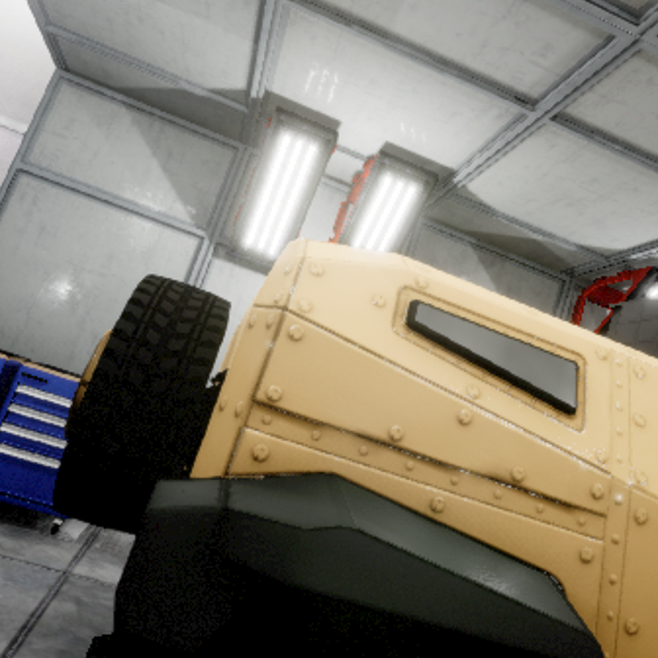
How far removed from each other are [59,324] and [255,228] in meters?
2.09

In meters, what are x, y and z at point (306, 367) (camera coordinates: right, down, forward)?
(-0.06, 0.11, 1.84)

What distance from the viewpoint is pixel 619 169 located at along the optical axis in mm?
4779

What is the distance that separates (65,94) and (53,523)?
411 centimetres

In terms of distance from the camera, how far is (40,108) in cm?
623

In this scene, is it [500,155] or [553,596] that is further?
[500,155]

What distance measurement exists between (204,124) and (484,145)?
305cm

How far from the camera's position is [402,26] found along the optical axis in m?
4.01

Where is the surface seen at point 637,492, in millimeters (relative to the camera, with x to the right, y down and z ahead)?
(1014, 533, 2024)

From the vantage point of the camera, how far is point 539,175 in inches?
208

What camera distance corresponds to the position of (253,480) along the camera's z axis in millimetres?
1757

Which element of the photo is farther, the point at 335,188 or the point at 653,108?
the point at 335,188

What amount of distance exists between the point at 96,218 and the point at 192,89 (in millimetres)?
1612

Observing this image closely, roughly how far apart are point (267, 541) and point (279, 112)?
4.62 metres

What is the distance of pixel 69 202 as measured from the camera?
6262 millimetres

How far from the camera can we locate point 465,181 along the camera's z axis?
5.74 meters

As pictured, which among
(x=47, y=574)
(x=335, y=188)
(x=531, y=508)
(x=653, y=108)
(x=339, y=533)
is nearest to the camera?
(x=339, y=533)

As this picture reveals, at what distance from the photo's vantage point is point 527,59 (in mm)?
3910

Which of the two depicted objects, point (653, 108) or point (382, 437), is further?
point (653, 108)

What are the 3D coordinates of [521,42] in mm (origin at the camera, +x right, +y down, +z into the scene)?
(1201, -1779, 3772)

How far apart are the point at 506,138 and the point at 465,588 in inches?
158

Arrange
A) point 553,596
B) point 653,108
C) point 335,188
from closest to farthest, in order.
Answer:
point 553,596 → point 653,108 → point 335,188

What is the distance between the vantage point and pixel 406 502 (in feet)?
6.11
